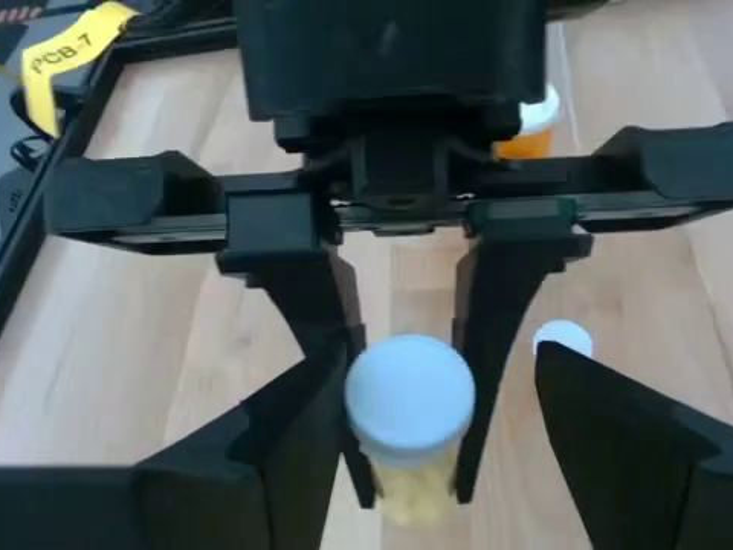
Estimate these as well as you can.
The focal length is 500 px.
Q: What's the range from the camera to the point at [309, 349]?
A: Around 0.134 m.
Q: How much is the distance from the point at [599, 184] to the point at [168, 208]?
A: Around 0.106 m.
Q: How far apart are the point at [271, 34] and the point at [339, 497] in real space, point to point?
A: Around 0.246 m.
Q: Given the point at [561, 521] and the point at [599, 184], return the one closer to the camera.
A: The point at [599, 184].
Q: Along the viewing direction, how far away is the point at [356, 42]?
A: Around 0.075 m.
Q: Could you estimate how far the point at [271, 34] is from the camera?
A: Around 0.077 m.
